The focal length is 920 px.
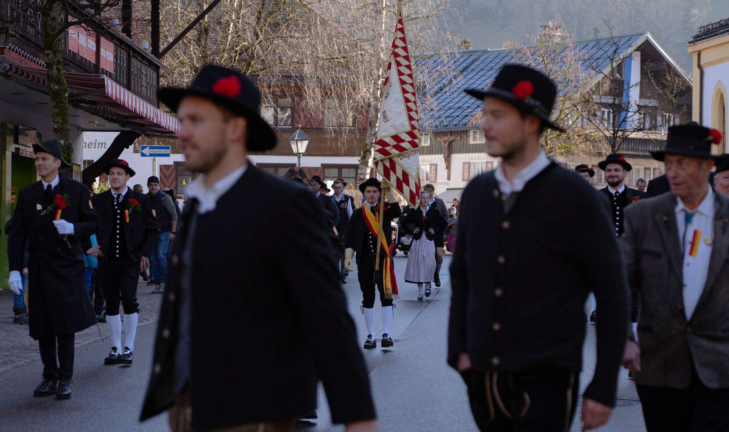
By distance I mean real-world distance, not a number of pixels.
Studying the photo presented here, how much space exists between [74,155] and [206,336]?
18.2m

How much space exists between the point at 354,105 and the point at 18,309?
707 inches

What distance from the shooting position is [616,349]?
3201 mm

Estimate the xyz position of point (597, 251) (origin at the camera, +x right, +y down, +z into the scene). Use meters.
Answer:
(0.81, 0.12, 3.19)

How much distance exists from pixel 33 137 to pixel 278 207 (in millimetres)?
16201

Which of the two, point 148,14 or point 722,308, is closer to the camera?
point 722,308

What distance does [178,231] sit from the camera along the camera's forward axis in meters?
2.89

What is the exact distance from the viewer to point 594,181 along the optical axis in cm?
5684

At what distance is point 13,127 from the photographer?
1661cm

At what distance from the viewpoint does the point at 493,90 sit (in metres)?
3.38

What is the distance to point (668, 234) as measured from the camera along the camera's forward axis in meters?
4.18

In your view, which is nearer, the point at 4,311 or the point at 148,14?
the point at 4,311

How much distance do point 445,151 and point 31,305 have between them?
51.1m

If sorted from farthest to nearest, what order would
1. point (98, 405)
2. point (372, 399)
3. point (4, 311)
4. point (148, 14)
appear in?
point (148, 14) > point (4, 311) > point (98, 405) > point (372, 399)

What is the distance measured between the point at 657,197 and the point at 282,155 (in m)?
42.7

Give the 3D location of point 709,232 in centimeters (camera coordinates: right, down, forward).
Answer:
(156, 7, 414)

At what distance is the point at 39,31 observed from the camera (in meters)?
12.3

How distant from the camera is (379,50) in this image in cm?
2972

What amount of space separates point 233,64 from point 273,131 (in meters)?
20.2

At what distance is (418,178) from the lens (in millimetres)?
11406

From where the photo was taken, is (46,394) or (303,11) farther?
(303,11)

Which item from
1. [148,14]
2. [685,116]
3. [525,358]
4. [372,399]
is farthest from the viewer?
[685,116]

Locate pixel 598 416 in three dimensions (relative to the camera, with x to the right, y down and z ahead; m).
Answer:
(0.81, 0.70, 3.19)
